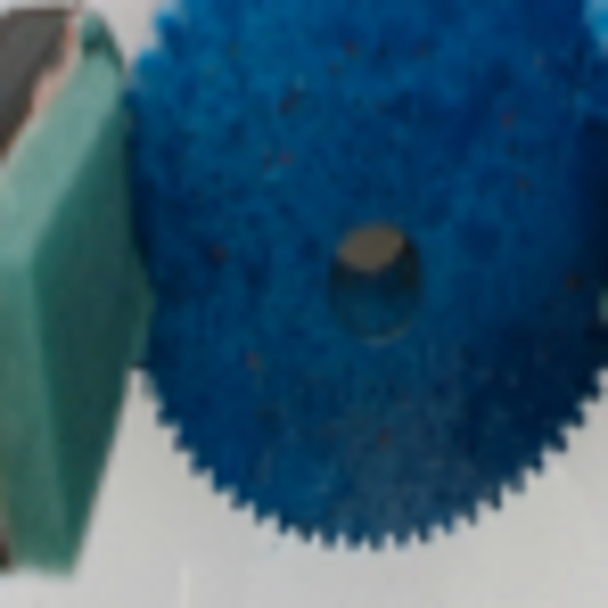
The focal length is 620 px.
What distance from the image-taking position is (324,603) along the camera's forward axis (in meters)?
0.309

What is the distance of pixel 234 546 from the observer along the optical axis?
0.984 feet

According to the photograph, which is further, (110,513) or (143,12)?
(110,513)

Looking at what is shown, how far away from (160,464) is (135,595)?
9.1 centimetres

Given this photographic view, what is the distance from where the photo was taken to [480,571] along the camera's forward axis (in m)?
0.314

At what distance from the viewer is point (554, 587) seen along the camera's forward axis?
0.319 m

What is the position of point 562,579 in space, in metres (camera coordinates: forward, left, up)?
(0.318, -0.147, -0.158)

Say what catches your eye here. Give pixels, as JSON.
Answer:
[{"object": "blue gear", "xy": [357, 398]}]

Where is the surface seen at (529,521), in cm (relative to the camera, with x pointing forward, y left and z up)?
(30.7, -12.1, -11.7)

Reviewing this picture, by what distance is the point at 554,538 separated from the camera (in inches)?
12.22

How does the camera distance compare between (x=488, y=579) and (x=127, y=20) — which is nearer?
(x=127, y=20)

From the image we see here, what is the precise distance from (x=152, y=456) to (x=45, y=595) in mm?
121

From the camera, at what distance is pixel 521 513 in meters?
0.305

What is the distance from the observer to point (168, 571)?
306 millimetres

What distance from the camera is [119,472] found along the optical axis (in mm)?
285

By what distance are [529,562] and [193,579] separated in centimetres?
18.4

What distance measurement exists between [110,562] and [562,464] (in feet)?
0.797
